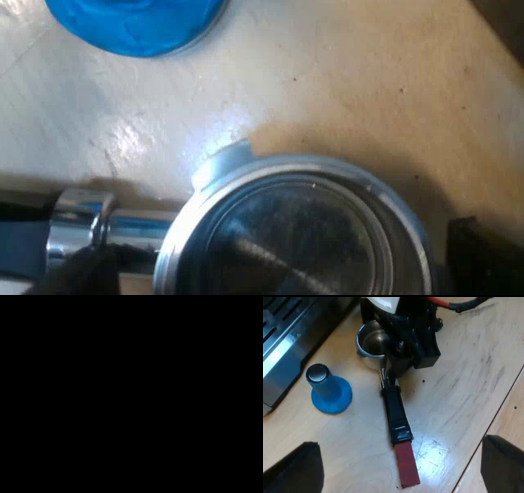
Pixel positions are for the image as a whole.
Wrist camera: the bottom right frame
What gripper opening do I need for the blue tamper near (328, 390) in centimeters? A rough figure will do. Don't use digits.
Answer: Five centimetres
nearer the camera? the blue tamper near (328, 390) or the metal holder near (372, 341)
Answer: The blue tamper
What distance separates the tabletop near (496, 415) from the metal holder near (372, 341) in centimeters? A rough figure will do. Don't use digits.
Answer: Nineteen centimetres
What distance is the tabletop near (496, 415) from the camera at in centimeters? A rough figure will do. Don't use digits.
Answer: Thirty-one centimetres
